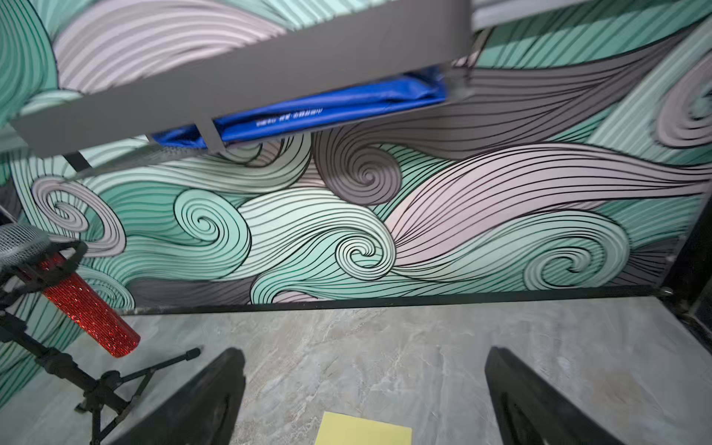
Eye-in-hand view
> How far does the hand have to reach forward to get level with the yellow square paper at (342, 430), in metres?
0.108 metres
> The gripper needs to line up with the yellow square paper; what side-to-side move does that take, in metres?
Left 0.027 metres
> how about the yellow square paper, up or down from the gripper axis in the gripper cam?
Down
